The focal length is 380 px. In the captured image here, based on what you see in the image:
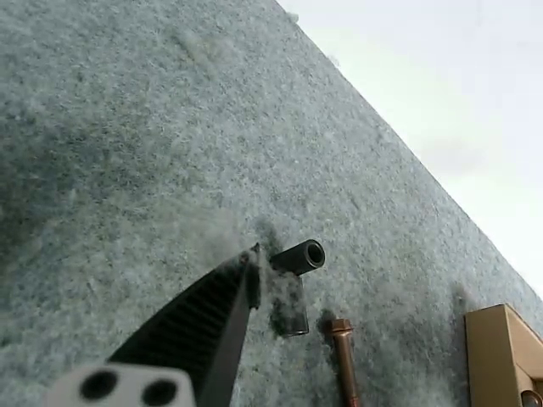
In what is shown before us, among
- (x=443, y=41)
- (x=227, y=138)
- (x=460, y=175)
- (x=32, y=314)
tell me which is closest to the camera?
(x=32, y=314)

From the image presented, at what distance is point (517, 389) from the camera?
0.30m

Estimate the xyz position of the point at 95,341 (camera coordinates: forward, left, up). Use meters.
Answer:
(0.157, 0.071, -0.056)

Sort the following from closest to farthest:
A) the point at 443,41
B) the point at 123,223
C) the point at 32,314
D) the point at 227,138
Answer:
1. the point at 32,314
2. the point at 123,223
3. the point at 227,138
4. the point at 443,41

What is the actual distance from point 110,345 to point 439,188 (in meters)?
0.43

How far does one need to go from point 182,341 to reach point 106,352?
0.09 m

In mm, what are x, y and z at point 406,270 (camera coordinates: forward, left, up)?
(346, -123, -60)

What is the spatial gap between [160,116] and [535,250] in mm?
514

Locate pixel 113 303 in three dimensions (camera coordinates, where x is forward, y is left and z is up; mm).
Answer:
(167, 68, -43)

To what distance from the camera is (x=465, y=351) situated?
35.6 centimetres

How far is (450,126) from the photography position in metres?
0.43

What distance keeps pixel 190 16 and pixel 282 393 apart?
26.4 cm

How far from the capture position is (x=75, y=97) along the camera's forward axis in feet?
0.64

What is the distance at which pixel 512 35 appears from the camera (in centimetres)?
35.7

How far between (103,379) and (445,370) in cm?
32.1

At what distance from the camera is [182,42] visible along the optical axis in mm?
269

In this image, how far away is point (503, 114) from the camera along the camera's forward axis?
0.41 m

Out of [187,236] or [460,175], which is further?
[460,175]

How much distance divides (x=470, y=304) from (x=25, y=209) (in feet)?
1.34

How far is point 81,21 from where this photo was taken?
21.9cm

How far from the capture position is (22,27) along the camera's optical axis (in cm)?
19.2

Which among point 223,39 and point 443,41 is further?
point 443,41

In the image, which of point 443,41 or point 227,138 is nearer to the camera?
point 227,138
